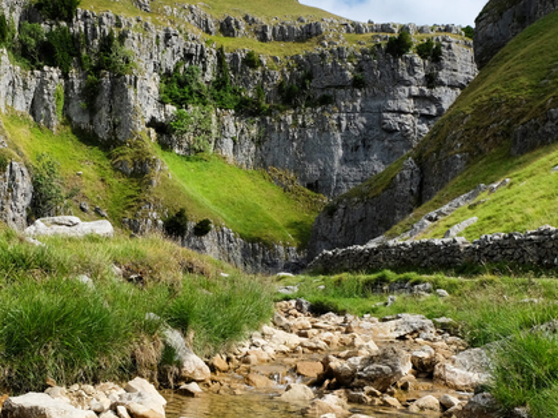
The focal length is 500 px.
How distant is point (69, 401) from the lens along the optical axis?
5818 millimetres

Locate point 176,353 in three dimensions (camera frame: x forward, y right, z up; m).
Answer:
(8.03, -1.69, -2.36)

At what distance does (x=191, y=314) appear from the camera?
9213 millimetres

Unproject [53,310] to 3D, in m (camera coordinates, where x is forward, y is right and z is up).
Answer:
(6.53, -3.07, -1.39)

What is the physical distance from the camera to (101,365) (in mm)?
6854

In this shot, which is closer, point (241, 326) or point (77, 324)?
point (77, 324)

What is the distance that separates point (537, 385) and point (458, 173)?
141 ft

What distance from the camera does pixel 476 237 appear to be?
82.1 feet

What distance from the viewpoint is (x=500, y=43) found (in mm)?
69423

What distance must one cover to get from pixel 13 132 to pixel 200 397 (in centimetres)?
7176

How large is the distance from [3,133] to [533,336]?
6388cm

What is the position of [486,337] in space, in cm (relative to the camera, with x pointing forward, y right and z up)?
(954, 367, -231)

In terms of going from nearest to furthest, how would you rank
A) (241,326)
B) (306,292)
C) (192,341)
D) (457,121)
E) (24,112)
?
(192,341), (241,326), (306,292), (457,121), (24,112)

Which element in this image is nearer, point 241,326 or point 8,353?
point 8,353

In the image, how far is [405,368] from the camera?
8.30 meters

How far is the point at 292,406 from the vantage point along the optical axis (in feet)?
23.0

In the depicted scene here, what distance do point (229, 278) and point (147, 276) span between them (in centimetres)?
308

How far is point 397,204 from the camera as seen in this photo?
56.9m

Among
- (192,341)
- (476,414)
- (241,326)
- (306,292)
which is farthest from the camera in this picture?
(306,292)

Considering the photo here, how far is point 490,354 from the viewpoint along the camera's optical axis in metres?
7.03

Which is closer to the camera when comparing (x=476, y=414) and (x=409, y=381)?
(x=476, y=414)

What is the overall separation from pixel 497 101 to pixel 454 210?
17.7m

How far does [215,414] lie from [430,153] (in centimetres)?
5017
